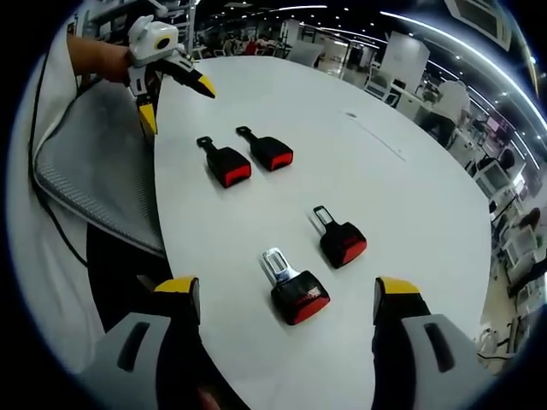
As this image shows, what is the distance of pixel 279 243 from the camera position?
0.232m

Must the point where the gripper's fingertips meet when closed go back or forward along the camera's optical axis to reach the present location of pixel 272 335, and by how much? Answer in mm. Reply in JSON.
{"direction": "forward", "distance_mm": 33}

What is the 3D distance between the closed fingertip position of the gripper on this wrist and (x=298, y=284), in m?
0.056

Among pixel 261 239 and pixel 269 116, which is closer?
pixel 261 239

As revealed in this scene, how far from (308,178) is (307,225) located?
0.102m

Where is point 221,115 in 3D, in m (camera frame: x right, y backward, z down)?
(-0.146, -0.418, -0.233)

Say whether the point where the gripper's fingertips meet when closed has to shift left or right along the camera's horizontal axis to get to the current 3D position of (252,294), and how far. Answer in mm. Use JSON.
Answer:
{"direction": "left", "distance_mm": 32}

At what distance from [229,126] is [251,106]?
131mm

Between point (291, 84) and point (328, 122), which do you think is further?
point (291, 84)

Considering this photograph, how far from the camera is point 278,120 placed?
431 millimetres

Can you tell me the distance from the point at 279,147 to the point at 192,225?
19.3 cm

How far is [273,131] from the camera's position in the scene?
1.293 ft

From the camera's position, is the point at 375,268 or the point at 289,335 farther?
the point at 375,268

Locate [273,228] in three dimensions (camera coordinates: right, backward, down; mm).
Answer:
(-6, -246, 32)

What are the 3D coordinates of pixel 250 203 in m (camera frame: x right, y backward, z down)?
(-0.039, -0.266, -0.002)

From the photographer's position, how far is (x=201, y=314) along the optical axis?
158 millimetres

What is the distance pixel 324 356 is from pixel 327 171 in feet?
1.037

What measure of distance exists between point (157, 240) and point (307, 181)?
0.259m

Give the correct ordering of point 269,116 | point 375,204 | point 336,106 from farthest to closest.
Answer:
point 336,106, point 269,116, point 375,204

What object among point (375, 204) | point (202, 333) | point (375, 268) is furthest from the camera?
point (375, 204)

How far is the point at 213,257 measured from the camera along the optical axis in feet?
0.672

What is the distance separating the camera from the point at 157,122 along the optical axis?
0.374 m

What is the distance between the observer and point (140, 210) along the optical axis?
0.215 meters

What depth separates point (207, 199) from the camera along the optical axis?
0.845 ft

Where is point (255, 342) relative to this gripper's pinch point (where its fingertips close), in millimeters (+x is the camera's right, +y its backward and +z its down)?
(-28, -24, 84)

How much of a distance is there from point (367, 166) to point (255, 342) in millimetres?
415

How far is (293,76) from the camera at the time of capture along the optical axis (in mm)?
759
